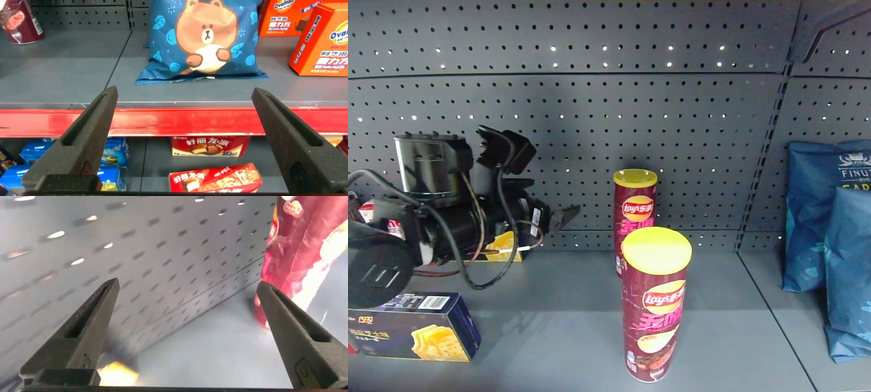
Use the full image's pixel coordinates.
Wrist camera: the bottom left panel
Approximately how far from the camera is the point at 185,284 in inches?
8.28

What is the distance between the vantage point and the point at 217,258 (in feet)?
0.695

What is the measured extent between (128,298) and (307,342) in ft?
0.483

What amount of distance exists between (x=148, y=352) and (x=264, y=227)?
235 mm

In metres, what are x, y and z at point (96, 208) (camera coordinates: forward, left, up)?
(0.114, 0.051, 0.055)

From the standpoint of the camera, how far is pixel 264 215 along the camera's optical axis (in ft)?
0.687

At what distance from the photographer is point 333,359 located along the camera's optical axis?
0.066 meters

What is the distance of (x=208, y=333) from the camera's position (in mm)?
273

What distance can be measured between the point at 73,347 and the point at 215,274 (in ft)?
0.628

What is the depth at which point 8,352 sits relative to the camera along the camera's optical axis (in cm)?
15.1

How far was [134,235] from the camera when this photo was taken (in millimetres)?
138

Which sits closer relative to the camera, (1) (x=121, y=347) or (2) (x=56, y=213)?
(2) (x=56, y=213)

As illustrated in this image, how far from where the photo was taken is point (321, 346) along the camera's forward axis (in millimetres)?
71

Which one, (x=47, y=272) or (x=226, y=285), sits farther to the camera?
(x=226, y=285)

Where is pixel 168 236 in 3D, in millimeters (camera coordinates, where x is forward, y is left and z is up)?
(156, 6, 50)

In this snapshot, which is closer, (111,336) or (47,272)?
(47,272)

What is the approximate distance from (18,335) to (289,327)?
19.5cm

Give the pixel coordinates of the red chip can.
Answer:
[304,245]
